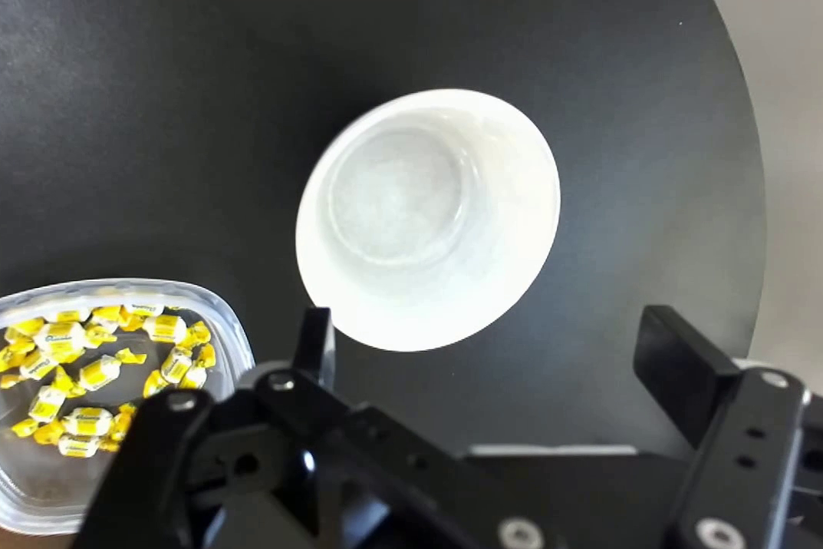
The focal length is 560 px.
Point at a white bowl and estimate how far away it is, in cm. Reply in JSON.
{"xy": [427, 219], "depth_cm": 42.3}
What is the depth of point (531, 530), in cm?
6.9
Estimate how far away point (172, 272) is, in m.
0.38
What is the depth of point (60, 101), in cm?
31.7
